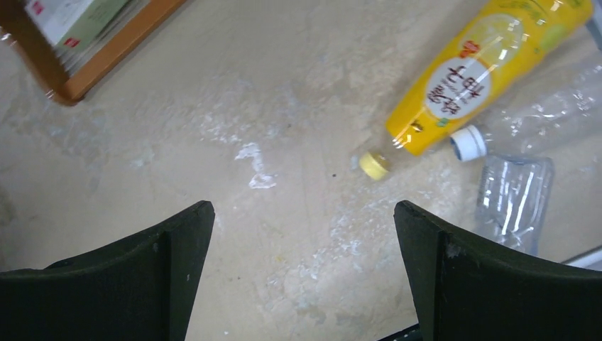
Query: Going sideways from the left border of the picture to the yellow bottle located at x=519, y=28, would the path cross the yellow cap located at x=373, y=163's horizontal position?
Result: yes
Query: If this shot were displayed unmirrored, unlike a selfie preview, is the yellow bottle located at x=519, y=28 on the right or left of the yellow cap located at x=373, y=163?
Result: right
